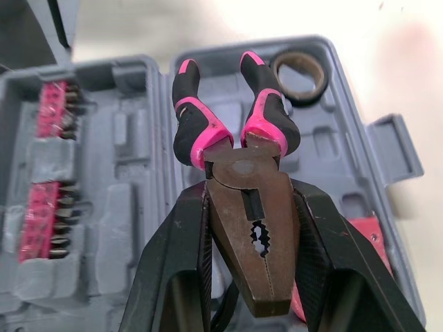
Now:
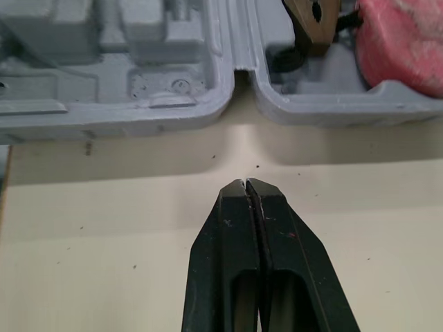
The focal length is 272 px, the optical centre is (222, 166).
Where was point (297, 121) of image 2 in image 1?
out of view
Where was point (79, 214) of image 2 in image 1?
out of view
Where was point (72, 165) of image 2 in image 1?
out of view
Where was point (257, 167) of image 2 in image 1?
out of view
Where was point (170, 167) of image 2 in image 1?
out of view
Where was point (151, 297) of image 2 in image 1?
out of view
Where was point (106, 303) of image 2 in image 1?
out of view
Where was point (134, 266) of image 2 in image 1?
out of view
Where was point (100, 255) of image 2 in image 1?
out of view
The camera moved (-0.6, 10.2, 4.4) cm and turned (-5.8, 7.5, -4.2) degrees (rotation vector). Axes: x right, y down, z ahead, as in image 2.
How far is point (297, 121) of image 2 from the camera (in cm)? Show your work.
Same point in image 1: out of view, so can't triangulate
Depth ≈ 11.2 cm
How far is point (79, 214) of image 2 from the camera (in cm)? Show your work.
Same point in image 1: out of view, so can't triangulate
Depth ≈ 10.3 cm
